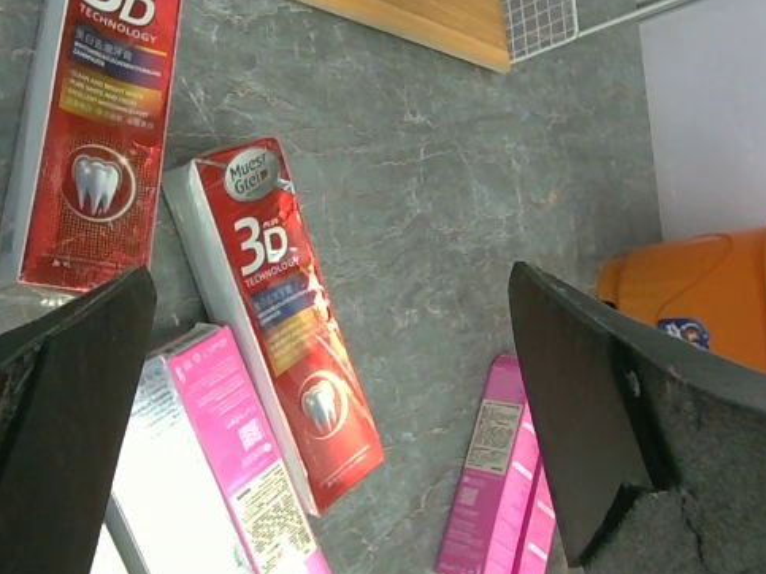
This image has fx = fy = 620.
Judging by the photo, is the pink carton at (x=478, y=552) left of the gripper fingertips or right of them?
Right
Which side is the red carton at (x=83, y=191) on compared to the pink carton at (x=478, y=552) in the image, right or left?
Left
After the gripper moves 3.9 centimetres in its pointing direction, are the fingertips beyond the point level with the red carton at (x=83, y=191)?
No
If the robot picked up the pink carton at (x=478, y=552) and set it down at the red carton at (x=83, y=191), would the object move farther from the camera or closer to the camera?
Closer
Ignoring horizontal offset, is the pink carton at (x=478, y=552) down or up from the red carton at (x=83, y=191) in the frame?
Down
